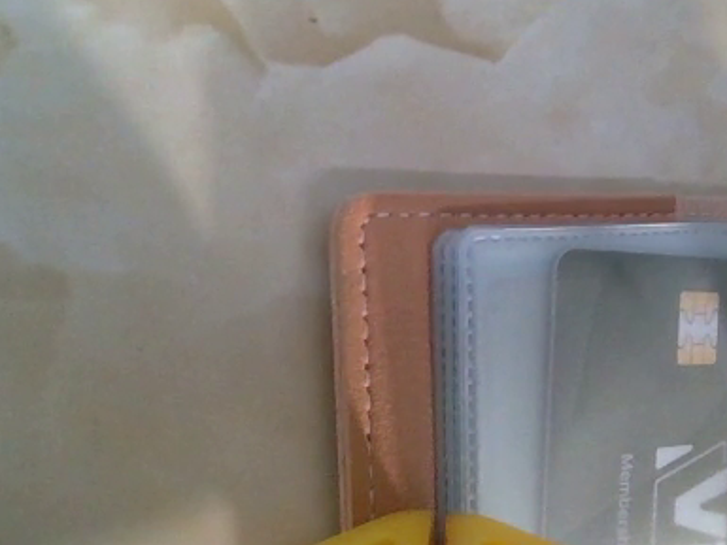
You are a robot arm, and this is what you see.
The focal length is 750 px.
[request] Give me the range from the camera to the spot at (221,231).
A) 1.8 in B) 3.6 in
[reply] B)
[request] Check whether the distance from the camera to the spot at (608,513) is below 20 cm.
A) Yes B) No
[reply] A)
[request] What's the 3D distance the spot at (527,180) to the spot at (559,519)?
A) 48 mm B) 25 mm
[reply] A)
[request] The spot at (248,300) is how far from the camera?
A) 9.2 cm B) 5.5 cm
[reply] A)
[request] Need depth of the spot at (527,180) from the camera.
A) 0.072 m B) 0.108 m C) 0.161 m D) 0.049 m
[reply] B)
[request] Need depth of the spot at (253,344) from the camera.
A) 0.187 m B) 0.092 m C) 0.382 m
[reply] B)
